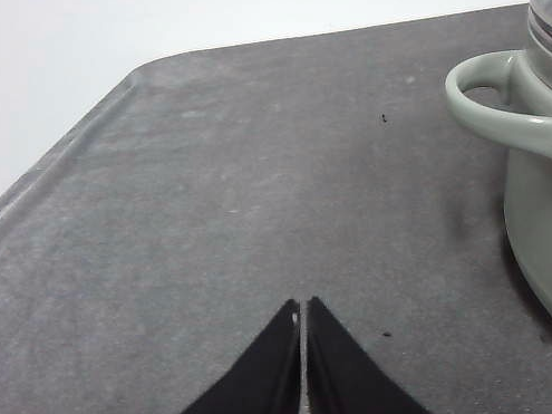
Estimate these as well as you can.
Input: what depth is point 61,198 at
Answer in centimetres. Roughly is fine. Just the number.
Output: 47
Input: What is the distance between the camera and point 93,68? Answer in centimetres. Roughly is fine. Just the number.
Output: 79
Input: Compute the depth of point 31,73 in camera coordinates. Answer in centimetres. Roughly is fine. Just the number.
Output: 79
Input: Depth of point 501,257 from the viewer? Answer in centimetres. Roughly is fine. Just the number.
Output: 29
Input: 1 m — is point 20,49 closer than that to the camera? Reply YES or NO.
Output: YES
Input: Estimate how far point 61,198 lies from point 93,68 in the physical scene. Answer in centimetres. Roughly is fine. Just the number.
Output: 39
